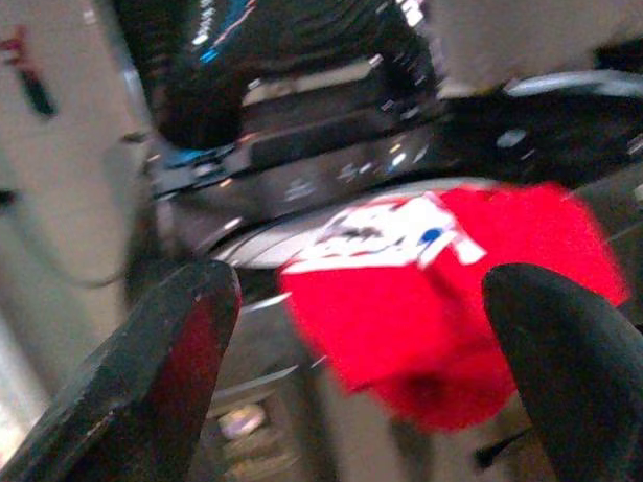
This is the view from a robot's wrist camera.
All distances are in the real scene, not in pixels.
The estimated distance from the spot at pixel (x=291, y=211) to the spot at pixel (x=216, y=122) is one hundred seventy millimetres.
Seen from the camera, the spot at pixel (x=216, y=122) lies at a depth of five hundred eighty millimetres.
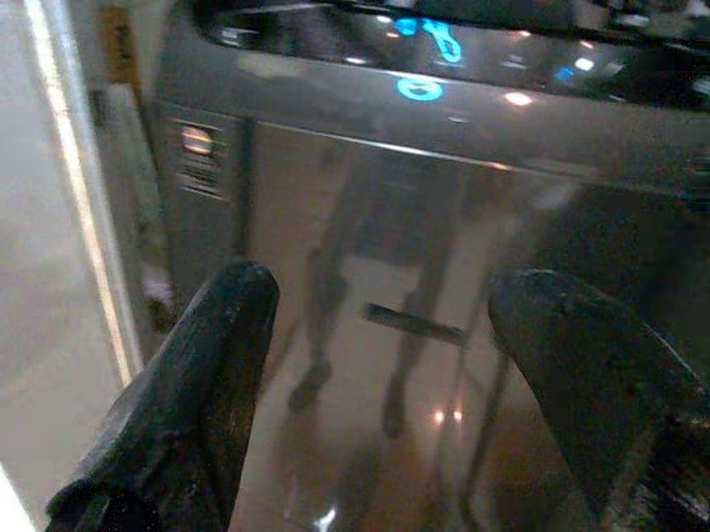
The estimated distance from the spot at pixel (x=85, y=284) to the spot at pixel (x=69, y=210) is seventy-five millimetres.
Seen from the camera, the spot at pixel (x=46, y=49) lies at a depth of three hundred thirty millimetres.
